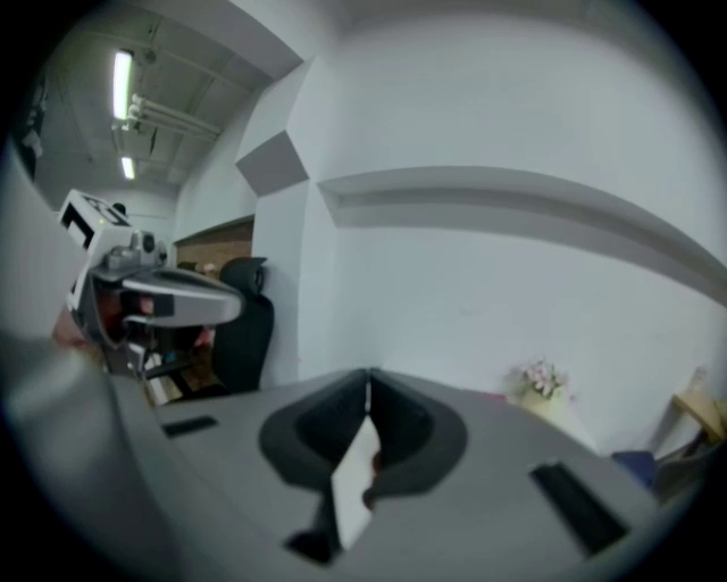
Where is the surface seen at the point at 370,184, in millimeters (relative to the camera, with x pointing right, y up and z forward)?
(13, 388, 596)

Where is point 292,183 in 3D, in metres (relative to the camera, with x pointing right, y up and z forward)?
(-0.310, 0.426, 0.614)

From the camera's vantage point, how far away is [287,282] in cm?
64.6

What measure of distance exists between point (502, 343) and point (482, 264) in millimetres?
290

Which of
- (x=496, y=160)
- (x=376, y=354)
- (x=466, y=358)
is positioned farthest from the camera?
(x=376, y=354)

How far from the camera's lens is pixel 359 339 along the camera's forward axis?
0.747 metres

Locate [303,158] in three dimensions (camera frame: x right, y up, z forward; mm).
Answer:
(-234, 471, 523)

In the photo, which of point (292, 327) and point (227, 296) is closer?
point (227, 296)

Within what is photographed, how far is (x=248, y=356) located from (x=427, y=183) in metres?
0.909

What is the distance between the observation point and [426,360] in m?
0.619

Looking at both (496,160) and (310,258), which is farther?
(310,258)

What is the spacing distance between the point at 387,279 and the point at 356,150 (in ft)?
1.617

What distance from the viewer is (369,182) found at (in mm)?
572

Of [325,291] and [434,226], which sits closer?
[434,226]

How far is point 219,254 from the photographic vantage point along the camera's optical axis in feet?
4.703

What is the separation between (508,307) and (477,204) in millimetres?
368

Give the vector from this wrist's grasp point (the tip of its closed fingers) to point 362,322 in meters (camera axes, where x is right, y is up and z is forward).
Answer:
(-0.013, -0.102, 0.625)

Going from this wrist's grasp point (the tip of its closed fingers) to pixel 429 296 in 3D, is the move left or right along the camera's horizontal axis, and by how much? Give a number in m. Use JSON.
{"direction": "right", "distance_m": 0.234}

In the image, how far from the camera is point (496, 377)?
19.64 inches

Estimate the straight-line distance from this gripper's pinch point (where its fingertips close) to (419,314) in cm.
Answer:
55.5

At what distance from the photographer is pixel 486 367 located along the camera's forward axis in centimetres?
51.7

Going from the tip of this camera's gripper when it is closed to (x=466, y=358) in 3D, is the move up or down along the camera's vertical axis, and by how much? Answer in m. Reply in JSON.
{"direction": "down", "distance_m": 0.213}

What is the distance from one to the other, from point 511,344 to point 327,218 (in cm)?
86.7

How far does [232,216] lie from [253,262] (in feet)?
2.704

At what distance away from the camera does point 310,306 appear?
68.7 cm

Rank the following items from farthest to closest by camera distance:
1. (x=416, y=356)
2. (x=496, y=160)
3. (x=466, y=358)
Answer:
1. (x=416, y=356)
2. (x=466, y=358)
3. (x=496, y=160)

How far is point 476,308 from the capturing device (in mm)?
530
